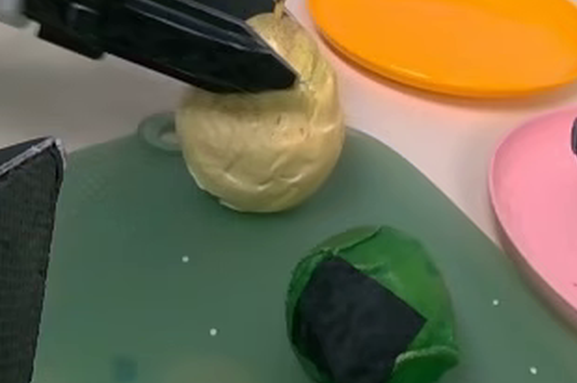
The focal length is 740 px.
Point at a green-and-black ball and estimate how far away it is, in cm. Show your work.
Pixel: (371, 318)
Edge pixels: (296, 353), (446, 289)
Size in pixels = √((446 − 296)² + (353 − 289)²) = 163 px
Actual size ≈ 5.2 cm
Distance from the camera = focal length × actual size / size in pixels = 740 × 5.2 / 163 = 23.6 cm
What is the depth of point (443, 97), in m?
0.438
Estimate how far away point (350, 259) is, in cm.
23.5
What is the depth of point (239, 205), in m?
0.313
